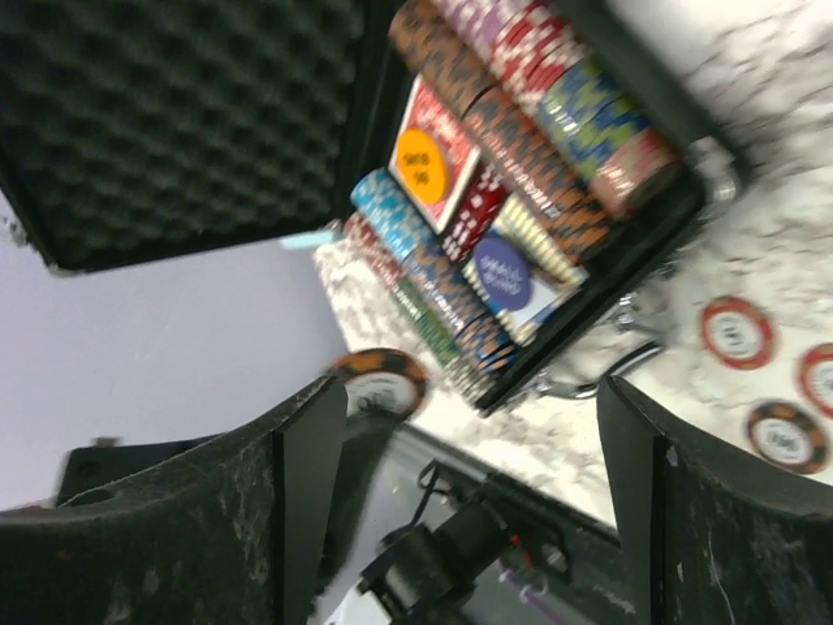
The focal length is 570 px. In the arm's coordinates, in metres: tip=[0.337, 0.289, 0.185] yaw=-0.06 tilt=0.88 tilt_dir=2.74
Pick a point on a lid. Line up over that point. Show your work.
Lid: at (181, 123)
Where the gripper would land: (778, 208)
Offset right in the image ≈ -0.295 m
Offset up in the image ≈ 0.005 m
Image right, in the arm's axes = (cos(yaw), sin(yaw)) = (cos(-0.06), sin(-0.06)) = (0.998, -0.060)
Image up, in the arm's axes = (-sin(yaw), cos(yaw)) = (0.060, 0.998)
Move = offset right * image right + offset up * image up = -0.295 * (0.998, -0.060) + 0.005 * (0.060, 0.998) = (-0.294, 0.023) m
Target = tip + move = (0.337, 0.289) + (-0.294, 0.023) = (0.043, 0.312) m
Distance to move = sqrt((-0.294)^2 + 0.023^2) = 0.295 m
Lined up before moving (within 0.02 m)? 0.295 >= 0.02, so no
